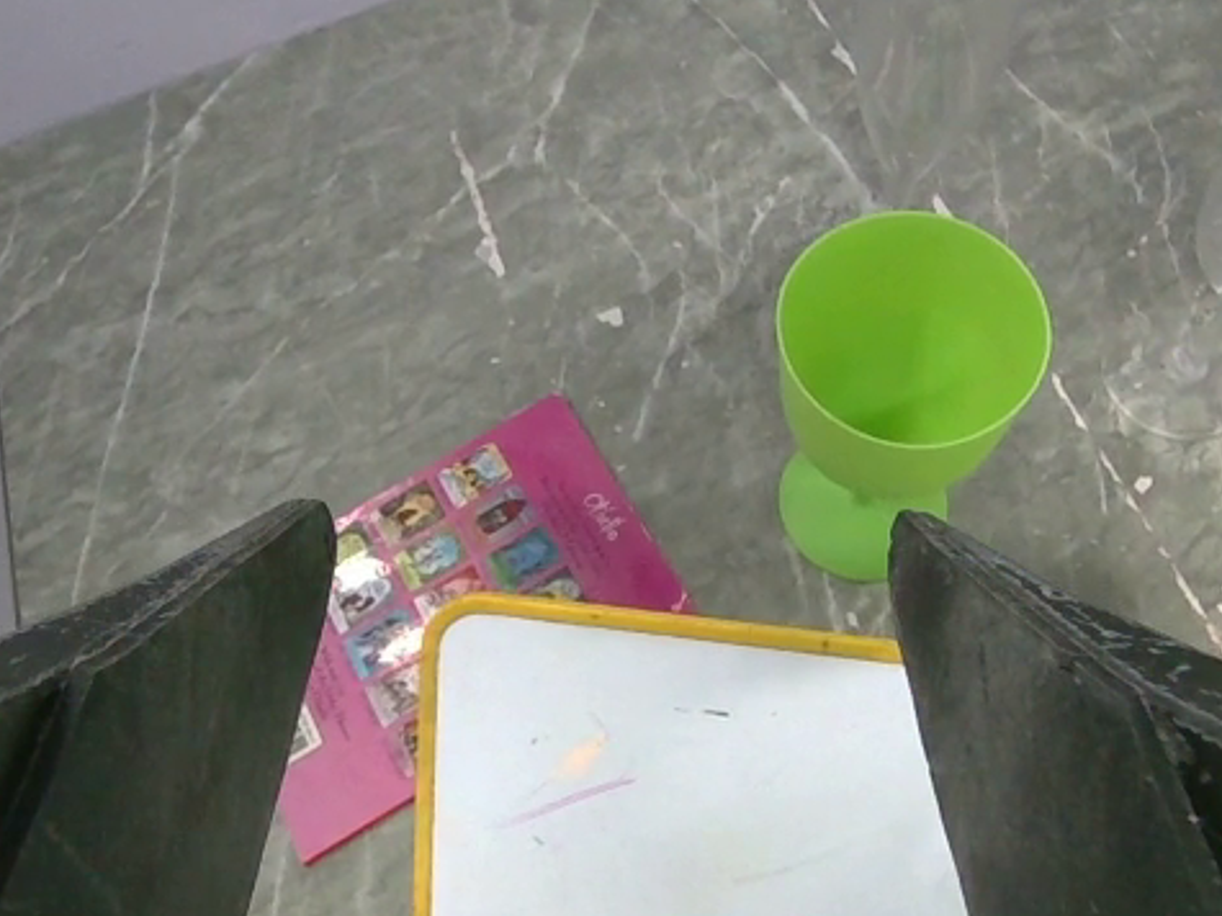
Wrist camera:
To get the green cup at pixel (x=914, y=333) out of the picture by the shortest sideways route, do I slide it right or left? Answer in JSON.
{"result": "right"}

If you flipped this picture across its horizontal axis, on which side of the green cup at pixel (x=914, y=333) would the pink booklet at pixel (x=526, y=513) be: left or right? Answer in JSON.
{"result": "left"}

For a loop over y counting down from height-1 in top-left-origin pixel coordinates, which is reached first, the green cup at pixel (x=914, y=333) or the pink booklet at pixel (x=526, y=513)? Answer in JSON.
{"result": "the pink booklet"}

